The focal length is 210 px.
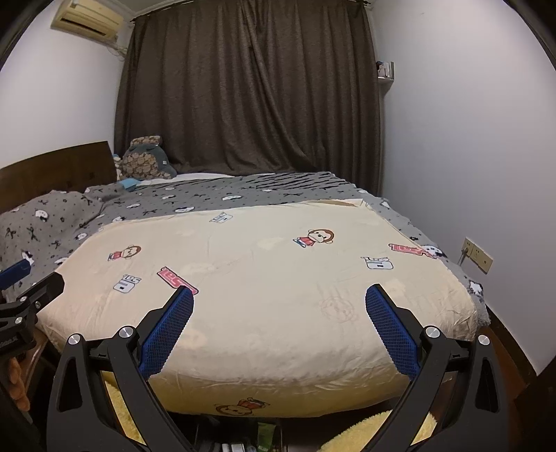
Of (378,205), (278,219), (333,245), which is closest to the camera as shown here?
(333,245)

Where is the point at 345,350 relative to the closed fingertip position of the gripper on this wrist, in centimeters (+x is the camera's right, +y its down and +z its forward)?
(10.2, 14.9, 14.6)

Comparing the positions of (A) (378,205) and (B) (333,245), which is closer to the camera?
(B) (333,245)

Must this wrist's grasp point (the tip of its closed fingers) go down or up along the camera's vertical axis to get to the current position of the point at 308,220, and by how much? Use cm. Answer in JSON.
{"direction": "up", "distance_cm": 6.5}

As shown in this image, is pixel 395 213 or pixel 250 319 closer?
pixel 250 319

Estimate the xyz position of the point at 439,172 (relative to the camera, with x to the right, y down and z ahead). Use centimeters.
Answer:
(113.8, -39.6, 114.9)

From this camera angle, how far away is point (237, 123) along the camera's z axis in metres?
1.615

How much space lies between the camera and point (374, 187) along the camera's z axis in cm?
190.6

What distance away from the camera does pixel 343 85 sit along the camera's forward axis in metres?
1.533

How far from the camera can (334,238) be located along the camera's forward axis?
1.929ft

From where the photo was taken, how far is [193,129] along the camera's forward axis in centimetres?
162.6

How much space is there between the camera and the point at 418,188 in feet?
4.653

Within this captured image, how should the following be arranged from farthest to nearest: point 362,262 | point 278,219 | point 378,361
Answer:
1. point 278,219
2. point 362,262
3. point 378,361

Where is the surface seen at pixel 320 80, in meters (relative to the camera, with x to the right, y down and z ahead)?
(0.373, -1.301, 1.524)

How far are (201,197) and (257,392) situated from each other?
3.094ft

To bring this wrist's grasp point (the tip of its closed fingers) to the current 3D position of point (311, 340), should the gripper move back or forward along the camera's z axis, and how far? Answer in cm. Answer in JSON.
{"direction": "forward", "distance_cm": 16.4}

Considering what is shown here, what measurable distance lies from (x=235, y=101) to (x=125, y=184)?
1.108m

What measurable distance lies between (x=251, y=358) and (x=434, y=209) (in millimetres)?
1582

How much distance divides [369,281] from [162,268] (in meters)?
0.478

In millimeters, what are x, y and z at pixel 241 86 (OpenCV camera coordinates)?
(-302, -1187, 1482)

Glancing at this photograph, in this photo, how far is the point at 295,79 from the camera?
4.978 feet

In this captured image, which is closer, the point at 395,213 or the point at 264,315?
the point at 264,315

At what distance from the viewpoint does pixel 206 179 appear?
4.984 feet

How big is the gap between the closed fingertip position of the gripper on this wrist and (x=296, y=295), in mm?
274

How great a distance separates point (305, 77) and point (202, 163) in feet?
3.902

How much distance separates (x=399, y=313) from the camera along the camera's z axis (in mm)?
81

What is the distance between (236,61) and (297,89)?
59.5 cm
